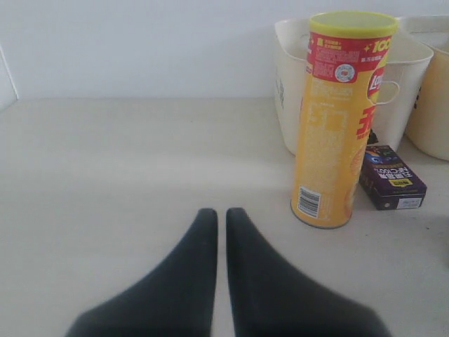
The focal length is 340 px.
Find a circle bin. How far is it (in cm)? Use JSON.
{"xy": [428, 126], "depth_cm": 46.1}
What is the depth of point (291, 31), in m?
0.595
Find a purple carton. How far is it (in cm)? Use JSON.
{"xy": [389, 182], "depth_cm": 37.7}
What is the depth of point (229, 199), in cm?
41.3
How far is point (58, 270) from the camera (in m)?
0.331
